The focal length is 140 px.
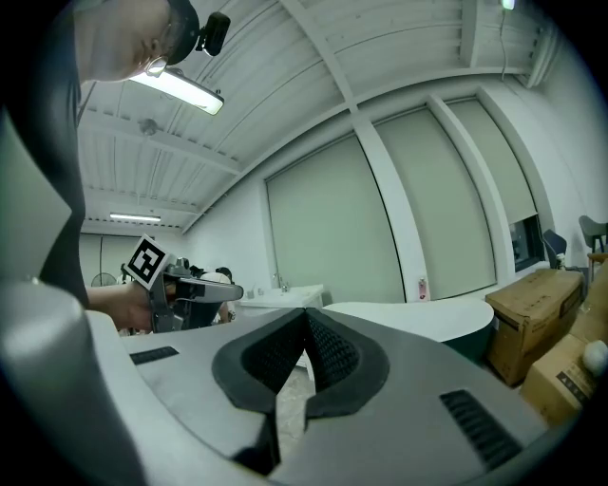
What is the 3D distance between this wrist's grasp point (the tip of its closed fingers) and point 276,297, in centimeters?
154.9

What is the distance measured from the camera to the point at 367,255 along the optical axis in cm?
149.4

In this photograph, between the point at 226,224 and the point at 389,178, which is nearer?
the point at 389,178

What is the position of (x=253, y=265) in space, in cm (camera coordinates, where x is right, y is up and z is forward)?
(-81.5, -38.6, 217.8)

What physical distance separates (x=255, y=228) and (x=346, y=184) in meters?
1.484

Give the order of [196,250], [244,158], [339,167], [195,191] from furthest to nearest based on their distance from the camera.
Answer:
[196,250] → [195,191] → [244,158] → [339,167]

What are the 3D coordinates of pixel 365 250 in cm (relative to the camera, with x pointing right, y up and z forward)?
(66.7, -10.1, 150.9)

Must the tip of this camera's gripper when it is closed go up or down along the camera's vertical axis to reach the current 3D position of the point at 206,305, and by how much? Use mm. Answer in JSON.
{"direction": "down", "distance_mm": 65}

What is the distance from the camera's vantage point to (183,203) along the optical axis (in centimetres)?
289.1

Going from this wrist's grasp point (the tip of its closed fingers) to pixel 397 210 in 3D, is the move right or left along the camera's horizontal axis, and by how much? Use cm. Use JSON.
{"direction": "right", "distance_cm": 88.3}

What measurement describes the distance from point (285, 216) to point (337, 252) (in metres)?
0.937

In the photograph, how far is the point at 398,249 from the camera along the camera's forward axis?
3.947ft

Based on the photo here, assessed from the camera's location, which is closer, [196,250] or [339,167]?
[339,167]

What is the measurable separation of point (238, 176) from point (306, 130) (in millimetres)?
1364

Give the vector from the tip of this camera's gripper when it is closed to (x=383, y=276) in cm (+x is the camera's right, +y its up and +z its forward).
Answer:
(84.3, -32.8, 128.7)

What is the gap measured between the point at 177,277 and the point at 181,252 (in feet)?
18.409

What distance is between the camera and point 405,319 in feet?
3.423

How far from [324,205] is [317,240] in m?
0.457

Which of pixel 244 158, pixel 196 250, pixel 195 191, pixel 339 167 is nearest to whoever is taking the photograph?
pixel 339 167

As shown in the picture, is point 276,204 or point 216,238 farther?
point 216,238

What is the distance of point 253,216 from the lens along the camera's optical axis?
2.226 metres

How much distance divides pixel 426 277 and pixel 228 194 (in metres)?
3.418

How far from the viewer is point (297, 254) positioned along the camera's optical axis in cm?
195.7

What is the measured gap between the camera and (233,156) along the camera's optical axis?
2.018 m

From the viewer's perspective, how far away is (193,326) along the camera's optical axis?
0.209m

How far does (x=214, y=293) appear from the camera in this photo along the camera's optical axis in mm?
214

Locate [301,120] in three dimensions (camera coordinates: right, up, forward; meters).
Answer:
(-0.041, 1.610, 1.577)
